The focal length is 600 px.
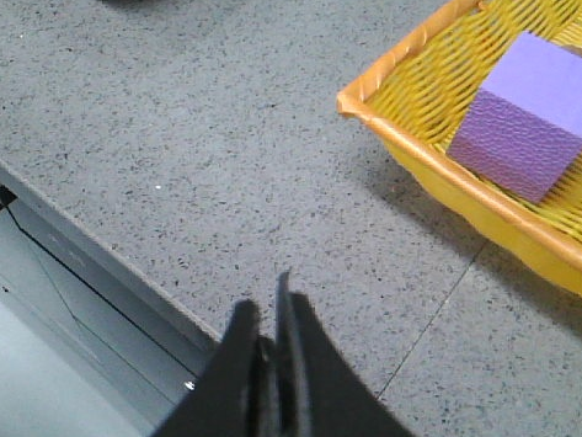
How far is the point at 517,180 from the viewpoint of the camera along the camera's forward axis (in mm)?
353

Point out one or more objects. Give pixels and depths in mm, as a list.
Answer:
- block (537, 113): 317 mm

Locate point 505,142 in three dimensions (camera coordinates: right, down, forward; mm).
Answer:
(117, -42, 339)

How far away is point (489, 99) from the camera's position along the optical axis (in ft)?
1.07

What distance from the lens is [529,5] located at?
0.43 metres

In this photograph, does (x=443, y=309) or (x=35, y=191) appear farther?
(x=35, y=191)

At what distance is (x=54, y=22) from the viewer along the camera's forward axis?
1.491 feet

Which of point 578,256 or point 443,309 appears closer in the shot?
point 578,256

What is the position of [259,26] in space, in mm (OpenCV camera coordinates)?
(-25, -149, 461)

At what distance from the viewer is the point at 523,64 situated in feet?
1.10

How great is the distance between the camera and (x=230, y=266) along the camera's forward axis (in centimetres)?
34.7

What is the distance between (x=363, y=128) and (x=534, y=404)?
191 mm

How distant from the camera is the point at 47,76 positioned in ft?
1.39

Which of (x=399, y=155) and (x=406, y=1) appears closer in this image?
(x=399, y=155)

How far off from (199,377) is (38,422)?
46.35 inches

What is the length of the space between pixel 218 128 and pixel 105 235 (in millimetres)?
105

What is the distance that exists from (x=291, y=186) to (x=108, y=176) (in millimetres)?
115

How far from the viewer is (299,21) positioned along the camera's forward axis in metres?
0.47
